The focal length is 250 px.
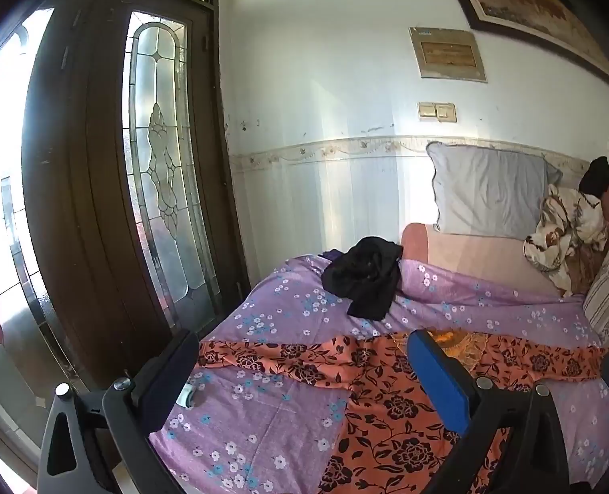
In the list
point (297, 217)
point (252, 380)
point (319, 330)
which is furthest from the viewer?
point (297, 217)

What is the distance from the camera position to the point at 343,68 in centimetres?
91.0

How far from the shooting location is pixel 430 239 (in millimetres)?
839

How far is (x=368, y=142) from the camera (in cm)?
99.3

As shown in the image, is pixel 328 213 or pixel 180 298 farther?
pixel 328 213

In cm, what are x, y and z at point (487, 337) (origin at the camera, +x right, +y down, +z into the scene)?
(51.4, 24.4, 50.9)

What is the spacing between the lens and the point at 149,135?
76.0cm

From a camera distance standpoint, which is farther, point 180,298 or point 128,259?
point 180,298

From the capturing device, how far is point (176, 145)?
0.893 m

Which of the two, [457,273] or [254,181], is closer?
[457,273]

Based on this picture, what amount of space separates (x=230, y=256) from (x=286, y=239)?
31.4 centimetres

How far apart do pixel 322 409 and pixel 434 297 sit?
557 millimetres

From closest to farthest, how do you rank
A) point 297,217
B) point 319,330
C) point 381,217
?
1. point 319,330
2. point 381,217
3. point 297,217

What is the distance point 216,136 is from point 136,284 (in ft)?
2.632

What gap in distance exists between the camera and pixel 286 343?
25.31 inches

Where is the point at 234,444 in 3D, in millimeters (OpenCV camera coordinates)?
(-132, 369, 336)

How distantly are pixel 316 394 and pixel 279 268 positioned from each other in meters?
0.655

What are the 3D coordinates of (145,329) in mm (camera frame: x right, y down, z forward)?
(-614, 310, 765)

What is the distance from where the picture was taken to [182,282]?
38.36 inches

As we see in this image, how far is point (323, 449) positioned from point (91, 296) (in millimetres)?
803

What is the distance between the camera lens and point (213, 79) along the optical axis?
1006mm

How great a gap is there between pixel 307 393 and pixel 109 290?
2.356 feet

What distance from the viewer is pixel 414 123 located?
0.884 metres
